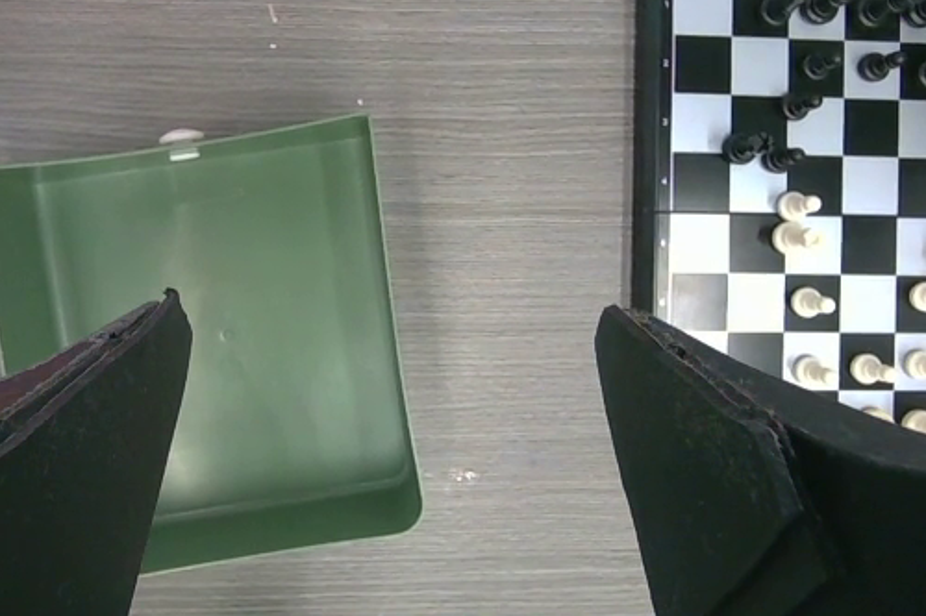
1. Which way to the board seen at <882, 143> from the tool tip, left or right?
Right.
2. Is the board seen at <882, 143> still farther away than 30 centimetres along the line the tool tip is pointing? (yes/no)
No.
3. How far must you still advance to be level with the white pawn seen at <795, 204>?
17.4 centimetres.
4. Does the black pawn seen at <778, 6> lie on the left-hand or right-hand side of the gripper?
Right.
5. I need the approach-axis distance from the fingertips to the black pawn seen at <778, 6>.
25.6 centimetres.
6. In the left-right direction, how far is the green tray seen at <260, 226> from the fingers?
7.7 centimetres to the left.
